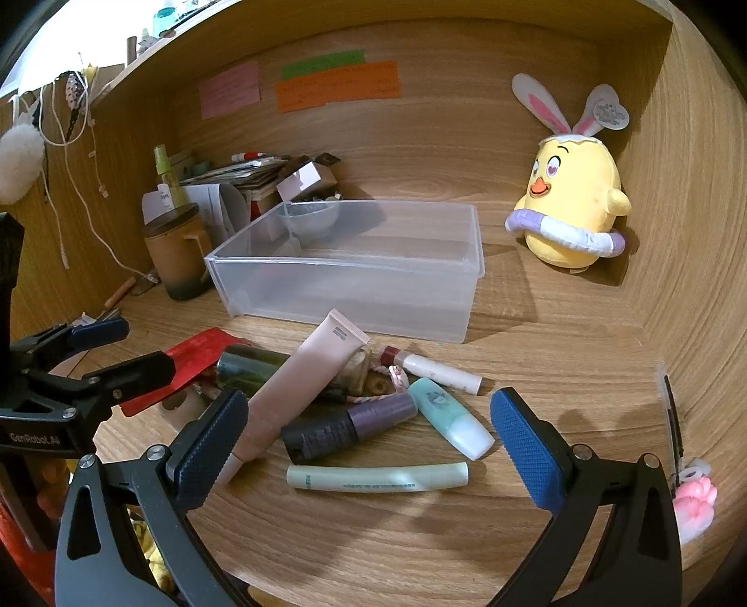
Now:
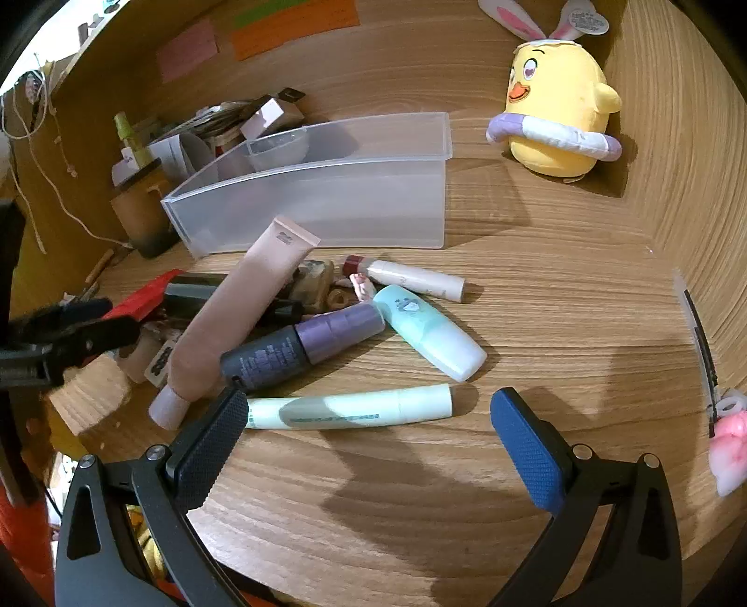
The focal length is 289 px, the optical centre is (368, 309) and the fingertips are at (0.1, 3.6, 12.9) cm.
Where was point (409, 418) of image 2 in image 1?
[435, 487]
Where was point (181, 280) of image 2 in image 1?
[234, 350]
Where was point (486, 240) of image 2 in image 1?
[499, 336]
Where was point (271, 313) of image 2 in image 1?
[322, 393]
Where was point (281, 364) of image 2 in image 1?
[336, 442]
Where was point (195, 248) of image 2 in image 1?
[232, 307]
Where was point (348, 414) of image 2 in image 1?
[391, 483]
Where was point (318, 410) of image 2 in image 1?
[366, 478]
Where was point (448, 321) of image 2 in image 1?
[467, 412]
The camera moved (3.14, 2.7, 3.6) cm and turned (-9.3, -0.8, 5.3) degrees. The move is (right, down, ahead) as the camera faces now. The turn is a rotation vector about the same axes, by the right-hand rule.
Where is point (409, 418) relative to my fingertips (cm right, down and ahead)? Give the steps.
Match in image 1: (435, 487)
Lens distortion: too large to triangulate
Depth by eye ≈ 11.5 cm
Right of the camera ≈ 1.7 cm
Down from the camera ≈ 4.6 cm
From the fingertips = (right, down, depth) - fingertips = (1.7, 4.6, 11.5) - (0.1, 3.6, 12.9) = (1.6, 1.0, -1.4) cm
Between the fingers? yes
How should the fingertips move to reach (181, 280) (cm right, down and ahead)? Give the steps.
Match in image 1: (234, 350)
Lens distortion: too large to triangulate
Depth by eye ≈ 15.9 cm
Right of the camera ≈ -12.1 cm
Down from the camera ≈ -1.9 cm
From the fingertips = (right, down, depth) - fingertips = (-12.1, -1.9, 15.9) - (0.1, 3.6, 12.9) = (-12.2, -5.5, 3.0) cm
Between the fingers? no
